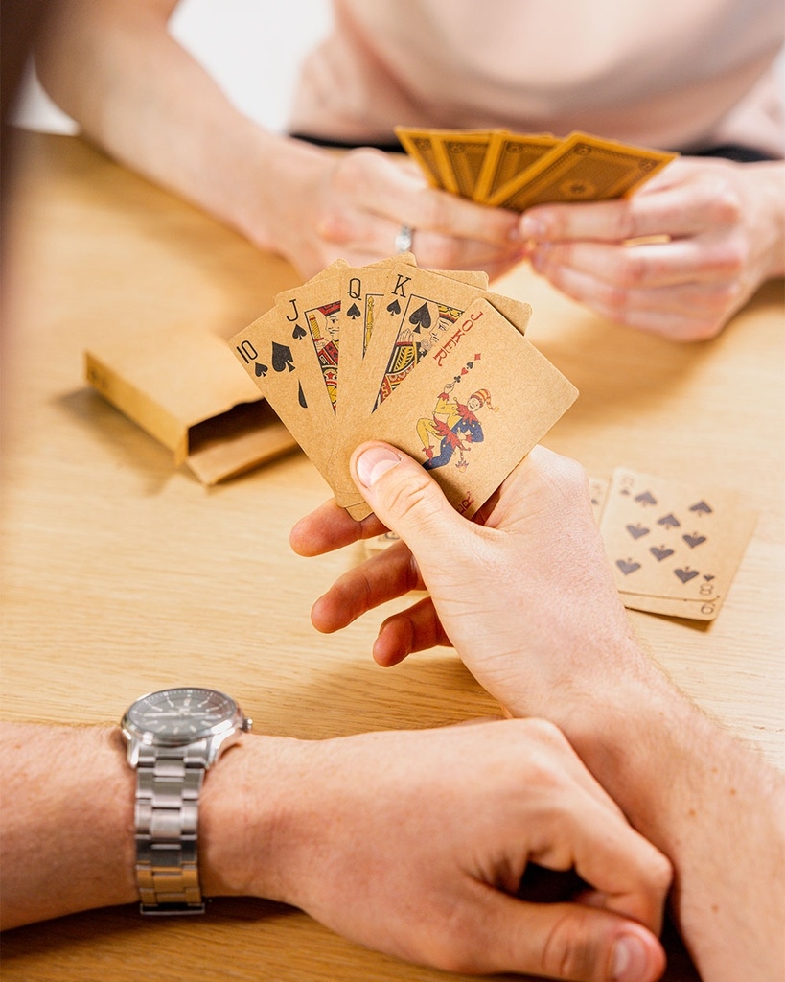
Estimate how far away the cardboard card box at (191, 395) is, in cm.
73.7
